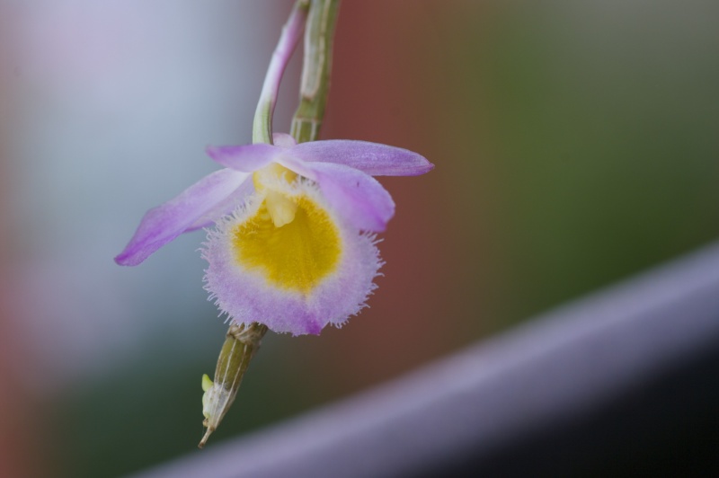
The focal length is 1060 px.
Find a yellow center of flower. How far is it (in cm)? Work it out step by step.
Location: (288, 238)
Endpoints: (254, 177), (321, 280)
Apparent size = √((321 − 254)² + (280 − 177)²) = 123 px
Real size ≈ 1.7 cm
Depth = focal length × real size ÷ apparent size = 1060 × 1.7 ÷ 123 = 14.7 cm
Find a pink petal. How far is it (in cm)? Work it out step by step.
Location: (364, 157)
Endpoints: (292, 148), (432, 166)
Apparent size = √((432 − 292)² + (166 − 148)²) = 141 px
Real size ≈ 2.0 cm
Depth = focal length × real size ÷ apparent size = 1060 × 2.0 ÷ 141 = 15.0 cm
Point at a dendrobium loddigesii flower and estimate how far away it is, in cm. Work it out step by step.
Location: (285, 228)
Endpoints: (120, 263), (433, 166)
Apparent size = √((433 − 120)² + (263 − 166)²) = 328 px
Real size ≈ 4.5 cm
Depth = focal length × real size ÷ apparent size = 1060 × 4.5 ÷ 328 = 14.5 cm
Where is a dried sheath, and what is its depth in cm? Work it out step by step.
Location: (228, 373)
Endpoints: (199, 446), (253, 323)
Apparent size = √((253 − 199)² + (446 − 323)²) = 134 px
Real size ≈ 1.8 cm
Depth = focal length × real size ÷ apparent size = 1060 × 1.8 ÷ 134 = 14.2 cm
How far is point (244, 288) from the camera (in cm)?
14.5
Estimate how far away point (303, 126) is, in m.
0.159
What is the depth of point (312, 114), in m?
0.159
